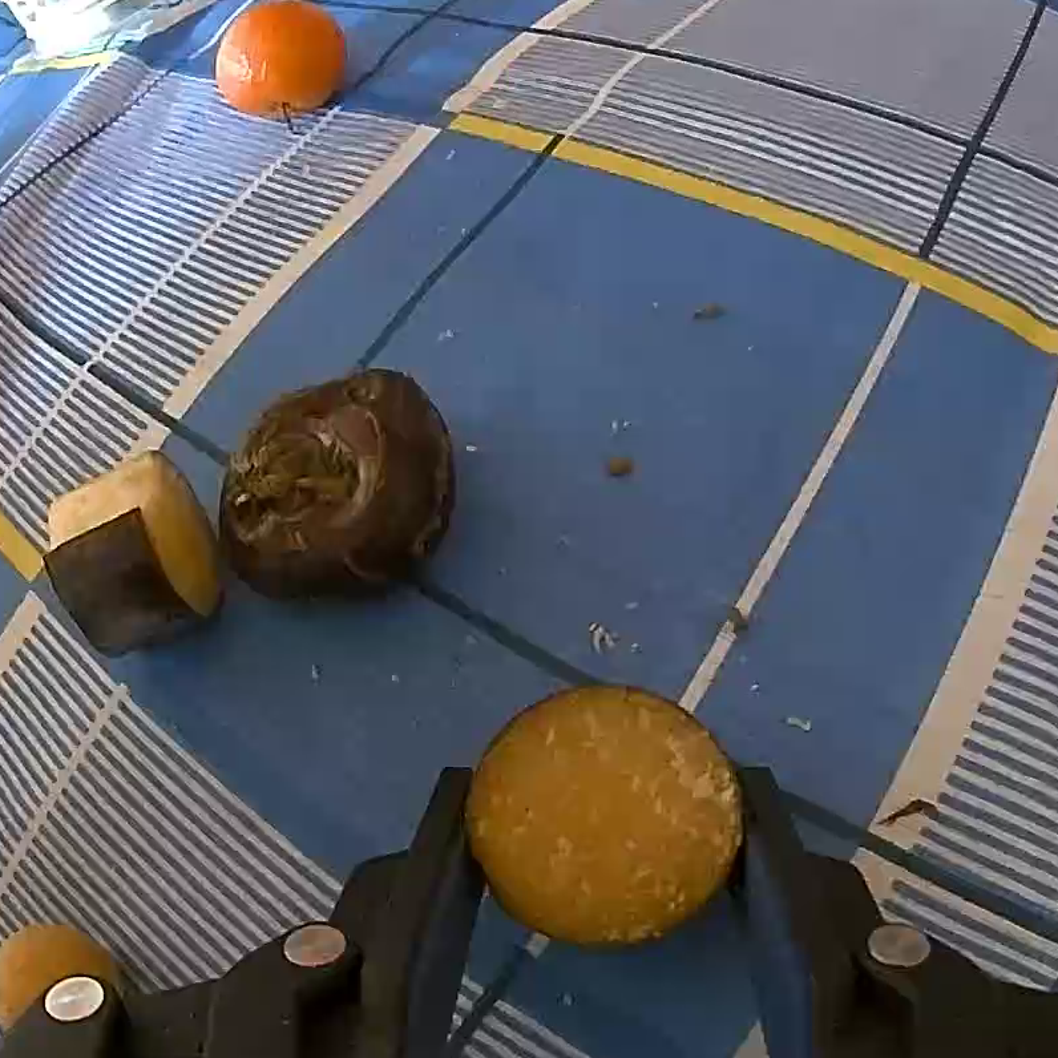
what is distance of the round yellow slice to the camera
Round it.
about 10cm

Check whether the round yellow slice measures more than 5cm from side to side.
no

